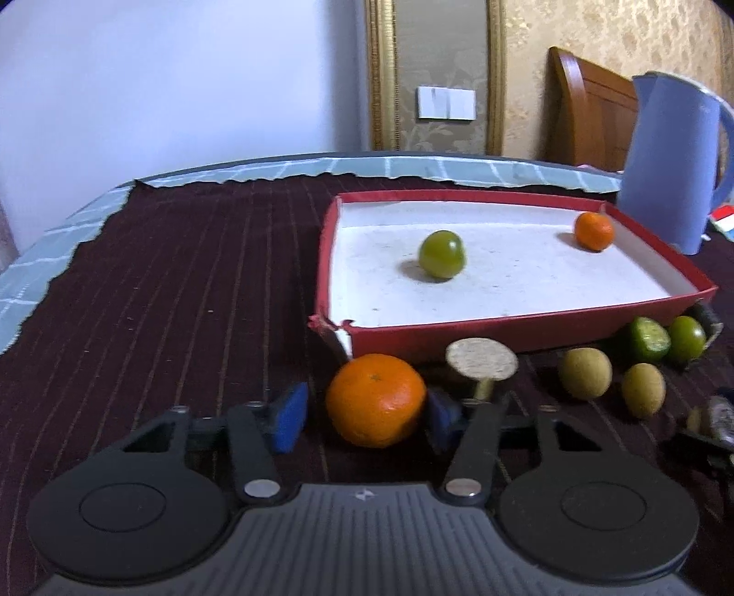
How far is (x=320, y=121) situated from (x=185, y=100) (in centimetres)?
38.7

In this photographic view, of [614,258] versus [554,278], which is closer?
[554,278]

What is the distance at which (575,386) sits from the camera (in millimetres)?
150

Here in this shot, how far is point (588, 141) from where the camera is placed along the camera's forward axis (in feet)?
2.826

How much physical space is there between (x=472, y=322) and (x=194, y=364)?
0.515 feet

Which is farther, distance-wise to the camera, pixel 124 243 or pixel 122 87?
pixel 122 87

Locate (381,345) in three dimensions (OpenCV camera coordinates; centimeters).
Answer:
(0.8, 1.9, 15.8)

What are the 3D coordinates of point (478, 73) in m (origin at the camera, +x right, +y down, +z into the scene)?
(0.322, -0.648, 0.764)

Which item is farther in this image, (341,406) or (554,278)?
(554,278)

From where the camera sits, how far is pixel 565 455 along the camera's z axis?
0.064 m

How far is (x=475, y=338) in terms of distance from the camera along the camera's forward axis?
15.5cm

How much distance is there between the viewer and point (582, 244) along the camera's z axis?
0.941 ft

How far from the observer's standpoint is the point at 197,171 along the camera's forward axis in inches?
24.68

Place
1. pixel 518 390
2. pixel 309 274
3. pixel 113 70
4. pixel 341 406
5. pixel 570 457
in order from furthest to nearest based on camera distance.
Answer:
pixel 113 70, pixel 309 274, pixel 518 390, pixel 341 406, pixel 570 457

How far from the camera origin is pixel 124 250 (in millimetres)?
325

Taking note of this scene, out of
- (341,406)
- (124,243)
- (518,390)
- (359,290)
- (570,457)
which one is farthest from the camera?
(124,243)

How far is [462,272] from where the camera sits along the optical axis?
0.255 m

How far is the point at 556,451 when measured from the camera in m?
0.067

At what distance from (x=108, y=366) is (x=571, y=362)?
27.9 cm

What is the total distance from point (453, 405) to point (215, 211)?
1.271ft

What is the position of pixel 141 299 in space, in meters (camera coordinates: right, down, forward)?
(-0.184, -0.005, 0.243)

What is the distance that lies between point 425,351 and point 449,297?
7.7cm

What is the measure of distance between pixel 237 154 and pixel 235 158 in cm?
1.4
